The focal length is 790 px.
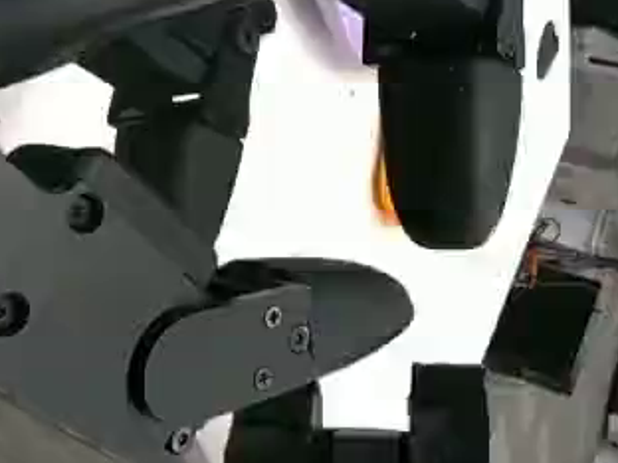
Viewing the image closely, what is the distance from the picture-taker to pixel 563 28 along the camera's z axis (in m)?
0.733

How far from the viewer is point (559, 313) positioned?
2.441 m

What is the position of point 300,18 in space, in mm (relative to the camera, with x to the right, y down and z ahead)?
(-4, -92, 333)

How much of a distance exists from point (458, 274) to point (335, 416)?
192mm

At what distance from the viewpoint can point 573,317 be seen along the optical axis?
7.927 ft

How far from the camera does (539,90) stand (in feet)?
2.334

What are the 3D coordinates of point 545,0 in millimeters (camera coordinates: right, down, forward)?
(207, -203, 654)

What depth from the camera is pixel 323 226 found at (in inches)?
15.74

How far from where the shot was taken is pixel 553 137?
803mm

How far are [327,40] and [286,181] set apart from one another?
68 millimetres

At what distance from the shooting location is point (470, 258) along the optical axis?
0.634 m

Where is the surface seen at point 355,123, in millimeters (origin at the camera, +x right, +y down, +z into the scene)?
(24, -56, 402)

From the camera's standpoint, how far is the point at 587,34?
1026mm

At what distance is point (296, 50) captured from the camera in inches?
13.30

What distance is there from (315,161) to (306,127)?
0.022 metres
